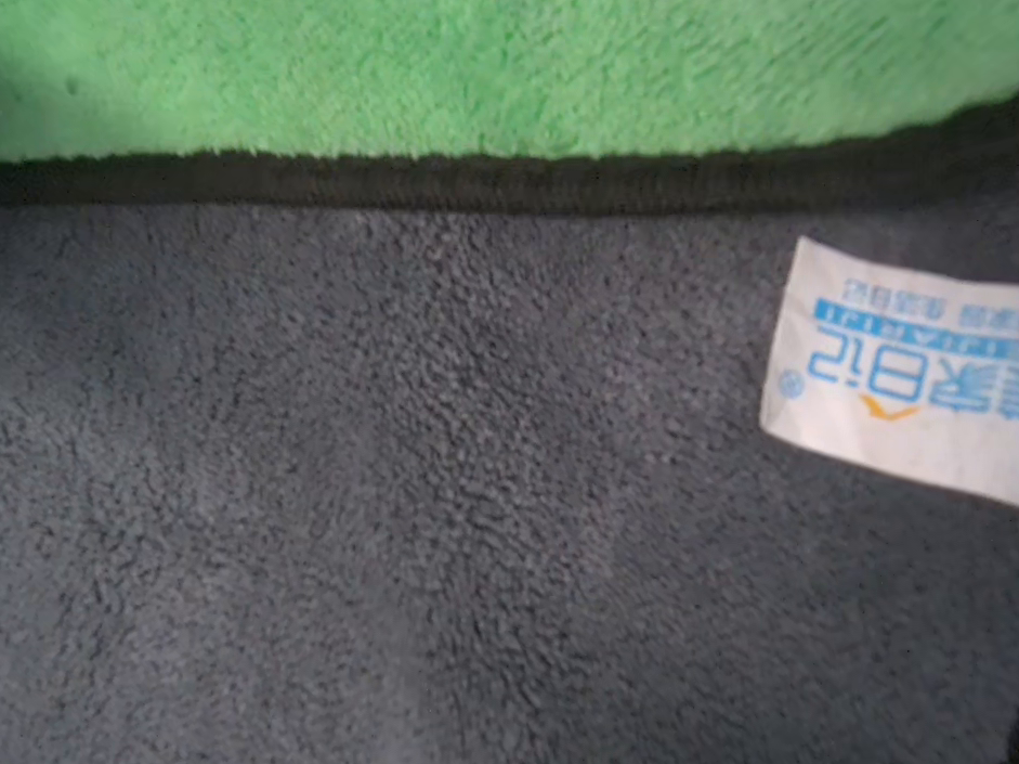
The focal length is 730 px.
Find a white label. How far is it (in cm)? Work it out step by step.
Location: (942, 379)
Endpoints: (916, 480), (970, 282)
Size in pixels = sqrt((970 - 916)^2 + (480 - 282)^2) = 205 px
Physical size ≈ 2.6 cm
Distance from the camera = focal length * physical size / size in pixels = 730 * 2.6 / 205 = 9.3 cm
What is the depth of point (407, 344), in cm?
11.2
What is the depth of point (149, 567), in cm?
11.3
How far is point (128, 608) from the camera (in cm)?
11.3
